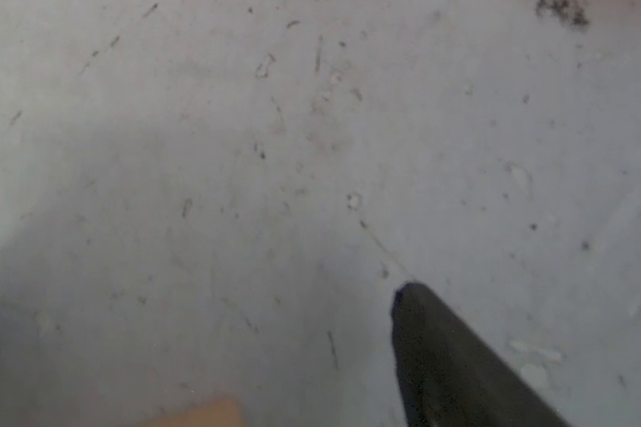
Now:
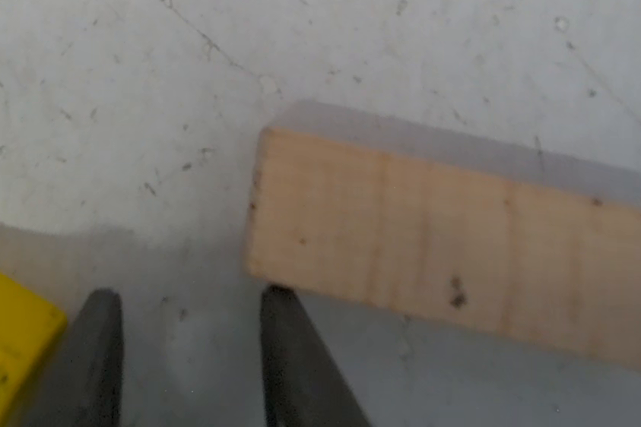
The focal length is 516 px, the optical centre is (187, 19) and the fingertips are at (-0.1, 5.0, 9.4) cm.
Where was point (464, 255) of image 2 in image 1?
out of view
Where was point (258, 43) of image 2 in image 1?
[32, 275]
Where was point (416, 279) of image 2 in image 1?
out of view
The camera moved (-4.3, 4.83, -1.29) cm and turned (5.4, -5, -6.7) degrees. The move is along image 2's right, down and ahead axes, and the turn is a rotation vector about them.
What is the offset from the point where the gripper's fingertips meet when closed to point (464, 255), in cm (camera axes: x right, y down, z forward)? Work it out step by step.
Match in image 1: out of view, so can't triangulate
Depth by eye: about 8.8 cm
Right of the camera: about 4.7 cm
Down from the camera: about 3.8 cm
From the fingertips = (right, down, depth) - fingertips = (4.7, 3.8, 8.8) - (-0.1, 5.0, 9.4) = (4.8, -1.2, -0.6) cm
Between the fingers? maybe
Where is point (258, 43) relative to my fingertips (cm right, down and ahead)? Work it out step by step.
Match in image 1: (32, 275)
Lens distortion: small
With the camera's turn undone = (32, 275) rotated by (-5.4, 5, 6.7) degrees = (41, 313)
Shift in y = 313 - 43 = 270 px
Pixels from centre = 313 - 19 = 294 px
Depth = (focal length * move down - pixels from centre * move ahead) / shift = (516 * 4.83 - 294 * (-1.29)) / 270 = (2492.28 - (-379.26)) / 270 = 2871.54 / 270 = 10.6 cm
Right of the camera = (x - centre x) * depth / focal length = (258 - 187) * 10.6 / 516 = 1.5 cm
Down from the camera = (y - centre y) * depth / focal length = (43 - 19) * 10.6 / 516 = 0.5 cm
From the fingertips = (right, down, depth) - fingertips = (1.5, 0.5, 10.6) - (-0.1, 5.0, 9.4) = (1.6, -4.5, 1.2) cm
Between the fingers? no
